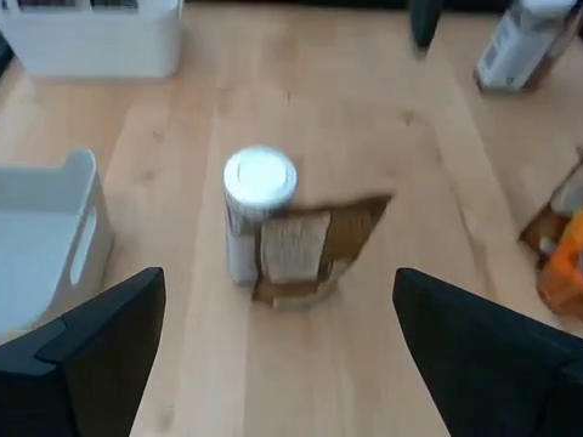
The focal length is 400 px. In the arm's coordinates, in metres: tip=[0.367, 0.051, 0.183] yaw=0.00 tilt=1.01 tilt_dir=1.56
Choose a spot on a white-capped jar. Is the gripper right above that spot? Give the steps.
White-capped jar: pixel (255, 213)
Spot straight below the gripper: (256, 427)
Gap right in the picture ≈ -0.002 m
Gap up in the picture ≈ 0.093 m
Picture right, in the arm's axes = (cos(yaw), sin(yaw)) = (cos(0.00), sin(0.00)) = (1.000, 0.000)
Picture up, in the arm's axes = (-sin(yaw), cos(yaw)) = (0.000, 1.000)
Move = gap right × picture right + gap up × picture up = -0.002 × (1.000, 0.000) + 0.093 × (0.000, 1.000) = (-0.002, 0.093) m
Target = tip + move = (0.367, 0.051) + (-0.002, 0.093) = (0.365, 0.144) m
Length of the move = √((-0.002)² + 0.093²) = 0.093 m
Lined up (within 0.02 m)? 0.093 ≥ 0.02, so no
